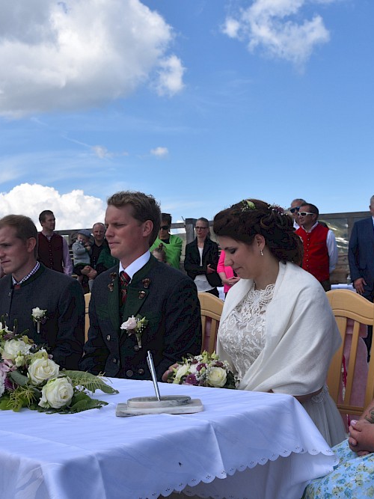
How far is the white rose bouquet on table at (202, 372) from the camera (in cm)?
237.9
